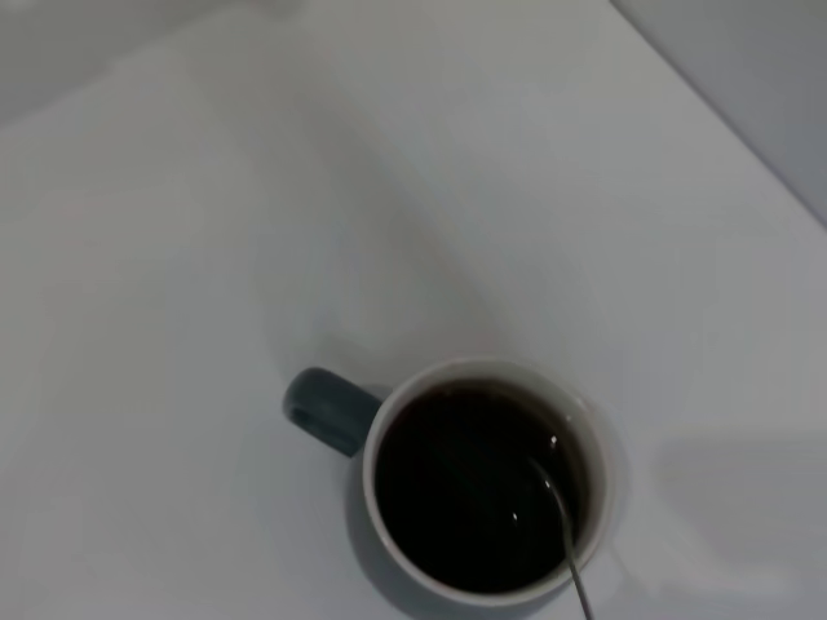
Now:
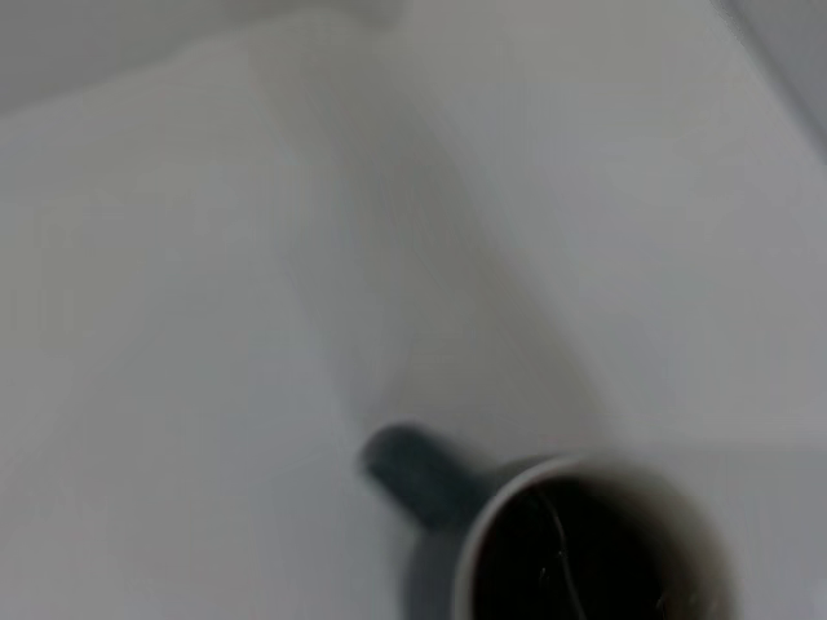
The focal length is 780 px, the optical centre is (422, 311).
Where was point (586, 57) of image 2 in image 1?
[471, 34]
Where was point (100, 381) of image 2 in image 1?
[65, 374]
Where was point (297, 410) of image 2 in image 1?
[242, 376]
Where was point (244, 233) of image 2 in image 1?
[179, 230]
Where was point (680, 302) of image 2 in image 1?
[578, 239]
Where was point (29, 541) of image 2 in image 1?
[19, 517]
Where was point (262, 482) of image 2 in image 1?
[218, 442]
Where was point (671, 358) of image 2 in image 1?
[574, 289]
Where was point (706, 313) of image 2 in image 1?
[602, 245]
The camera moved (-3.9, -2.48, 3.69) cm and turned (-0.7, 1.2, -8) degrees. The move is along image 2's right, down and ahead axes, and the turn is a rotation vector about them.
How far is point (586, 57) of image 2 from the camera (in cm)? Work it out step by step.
In image 1: (471, 34)
Lens distortion: small
Corrected for the turn = (471, 34) rotated by (0.7, -1.2, 8) degrees = (494, 32)
Parallax in x = 494 − 586 = -92 px
Pixels from centre = 494 − 422 = 72 px
Depth = (focal length × move right − pixels from centre × move ahead) / parallax = (780 × (-3.9) − 72 × 3.69) / (-92) = (-3042 − 265.68) / (-92) = -3307.68 / (-92) = 36.0 cm
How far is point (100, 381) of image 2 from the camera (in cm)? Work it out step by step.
In image 1: (65, 374)
Lens distortion: small
Corrected for the turn = (65, 374) rotated by (0.7, -1.2, 8) degrees = (41, 313)
Parallax in y = 313 − 381 = -68 px
Pixels from centre = 313 − 311 = 2 px
Depth = (focal length × move down − pixels from centre × move ahead) / parallax = (780 × (-2.48) − 2 × 3.69) / (-68) = (-1934.4 − 7.38) / (-68) = -1941.78 / (-68) = 28.6 cm
